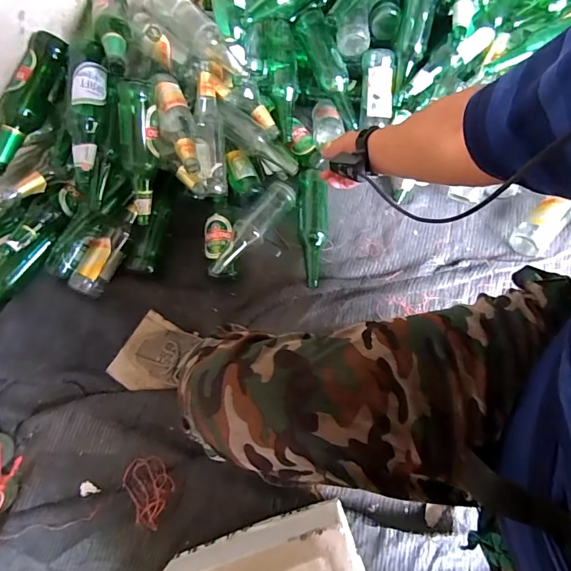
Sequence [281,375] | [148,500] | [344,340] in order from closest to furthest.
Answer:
1. [281,375]
2. [344,340]
3. [148,500]

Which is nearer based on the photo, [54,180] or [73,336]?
[54,180]

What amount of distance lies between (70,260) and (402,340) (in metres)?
0.751

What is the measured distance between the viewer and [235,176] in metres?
0.897

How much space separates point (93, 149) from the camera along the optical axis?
713mm

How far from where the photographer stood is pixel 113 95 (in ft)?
2.737

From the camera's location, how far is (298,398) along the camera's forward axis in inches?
12.99

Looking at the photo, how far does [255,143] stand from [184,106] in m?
0.170

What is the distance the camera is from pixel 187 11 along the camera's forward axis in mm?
802

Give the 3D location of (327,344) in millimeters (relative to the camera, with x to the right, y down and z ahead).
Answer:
(37, 52, 363)

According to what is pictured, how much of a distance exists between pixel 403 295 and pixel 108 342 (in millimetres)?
634

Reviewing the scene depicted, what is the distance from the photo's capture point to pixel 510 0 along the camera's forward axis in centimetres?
84.5

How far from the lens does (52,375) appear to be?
862 mm

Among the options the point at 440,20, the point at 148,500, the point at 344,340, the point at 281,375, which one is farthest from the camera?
the point at 440,20

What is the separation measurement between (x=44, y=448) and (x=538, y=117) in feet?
3.121

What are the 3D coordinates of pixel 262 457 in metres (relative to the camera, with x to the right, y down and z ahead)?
(-0.018, 0.138, 0.333)

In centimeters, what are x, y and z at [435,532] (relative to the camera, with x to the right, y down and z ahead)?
(26.0, 42.6, 70.8)

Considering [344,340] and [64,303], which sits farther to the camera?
[64,303]

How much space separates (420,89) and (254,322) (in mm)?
604

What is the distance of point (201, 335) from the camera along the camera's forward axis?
0.875 m

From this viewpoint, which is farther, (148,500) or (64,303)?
(64,303)

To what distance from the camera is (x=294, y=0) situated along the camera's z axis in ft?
2.743

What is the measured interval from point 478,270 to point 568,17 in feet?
1.817
